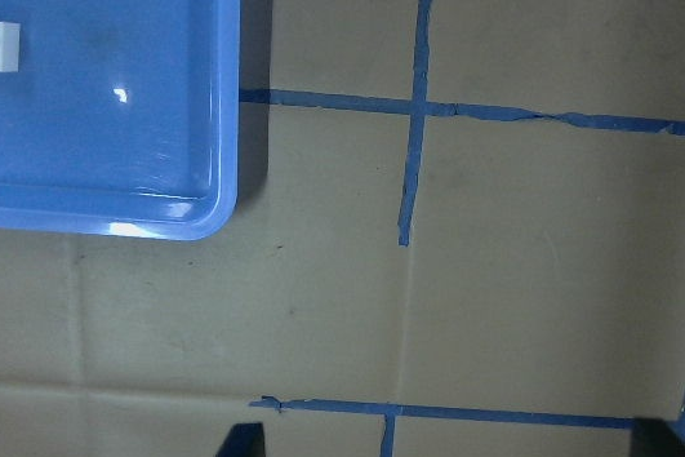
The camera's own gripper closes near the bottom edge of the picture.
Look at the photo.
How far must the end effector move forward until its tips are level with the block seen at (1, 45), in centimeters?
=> 25.2cm.
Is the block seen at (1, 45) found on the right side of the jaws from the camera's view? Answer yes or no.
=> No.
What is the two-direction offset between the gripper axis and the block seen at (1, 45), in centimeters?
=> 27.9cm to the left and 15.0cm up.
